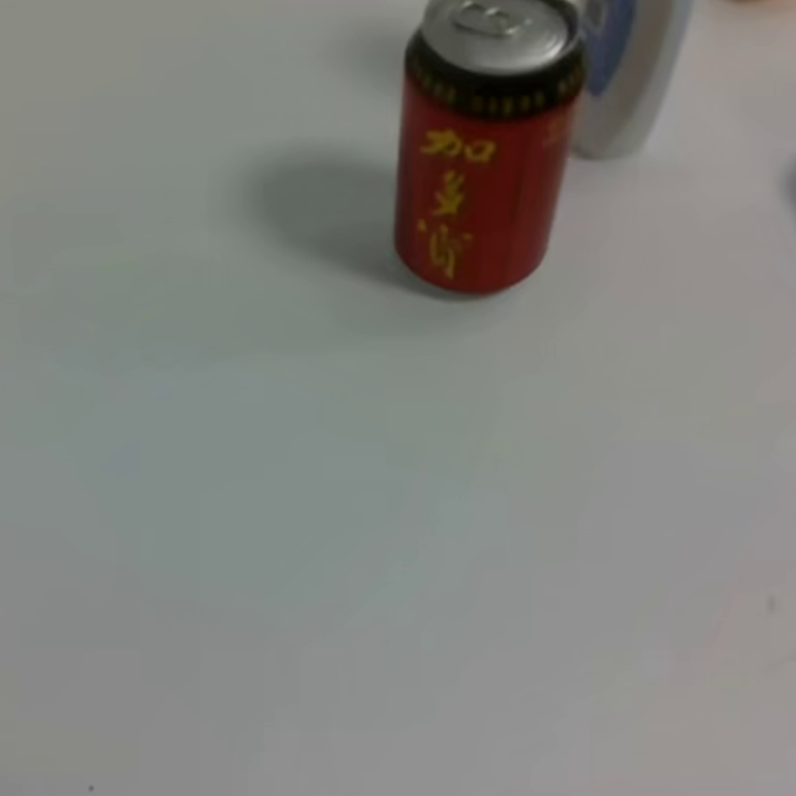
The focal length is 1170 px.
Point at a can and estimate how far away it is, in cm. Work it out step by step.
Position in the image: (497, 47)
Endpoints: (403, 127), (568, 138)
Size in the image = sqrt((568 - 403)**2 + (138 - 127)**2) = 165 px
Real size ~ 6.0 cm
Distance from the camera = focal length * real size / size in the image = 1170 * 6.0 / 165 = 42.5 cm
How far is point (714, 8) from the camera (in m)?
0.606
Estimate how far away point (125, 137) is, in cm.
55.7
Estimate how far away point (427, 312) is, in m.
0.480
